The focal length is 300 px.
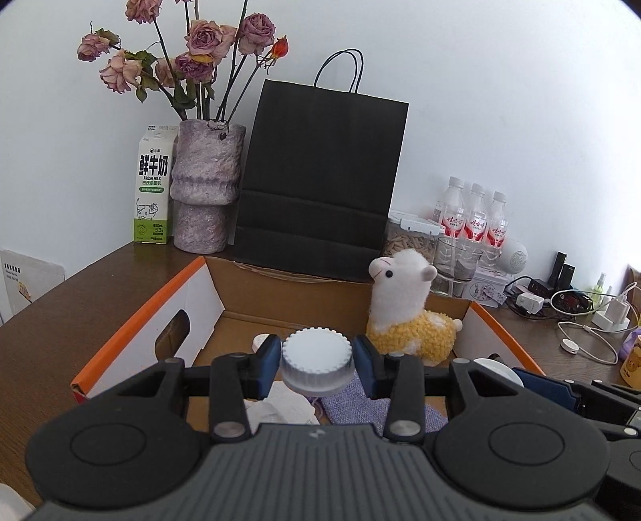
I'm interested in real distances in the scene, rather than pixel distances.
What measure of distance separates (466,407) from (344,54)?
0.634 m

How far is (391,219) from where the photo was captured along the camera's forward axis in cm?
51.0

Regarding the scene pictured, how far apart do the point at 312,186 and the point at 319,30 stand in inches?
14.24

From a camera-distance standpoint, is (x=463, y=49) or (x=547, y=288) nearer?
(x=463, y=49)

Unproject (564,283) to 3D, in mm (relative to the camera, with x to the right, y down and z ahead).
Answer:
(676, 40, 614)

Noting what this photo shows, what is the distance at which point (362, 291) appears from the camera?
0.332 m

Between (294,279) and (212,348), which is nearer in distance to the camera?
(212,348)

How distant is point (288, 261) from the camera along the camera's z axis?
1.707 ft

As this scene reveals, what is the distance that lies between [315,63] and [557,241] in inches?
30.00

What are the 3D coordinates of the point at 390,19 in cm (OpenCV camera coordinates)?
(15.6, -53.9, 46.6)

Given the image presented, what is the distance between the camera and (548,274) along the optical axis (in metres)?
0.664

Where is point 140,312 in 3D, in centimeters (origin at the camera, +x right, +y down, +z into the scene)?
(-12.9, 3.2, 18.8)

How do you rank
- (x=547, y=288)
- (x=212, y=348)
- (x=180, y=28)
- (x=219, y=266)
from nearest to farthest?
1. (x=212, y=348)
2. (x=219, y=266)
3. (x=180, y=28)
4. (x=547, y=288)

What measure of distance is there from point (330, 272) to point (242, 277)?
0.227 m

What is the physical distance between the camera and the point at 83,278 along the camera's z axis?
0.344 m

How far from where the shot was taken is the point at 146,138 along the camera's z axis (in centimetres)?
46.2

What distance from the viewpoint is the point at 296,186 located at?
0.486m

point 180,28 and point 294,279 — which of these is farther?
point 180,28

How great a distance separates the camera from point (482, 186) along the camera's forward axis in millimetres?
563

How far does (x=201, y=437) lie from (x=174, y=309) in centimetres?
20.3

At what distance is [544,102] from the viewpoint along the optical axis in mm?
511

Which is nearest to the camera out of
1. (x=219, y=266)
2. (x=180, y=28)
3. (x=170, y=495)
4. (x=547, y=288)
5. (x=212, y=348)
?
(x=170, y=495)

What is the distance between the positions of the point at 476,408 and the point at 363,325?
0.287 m
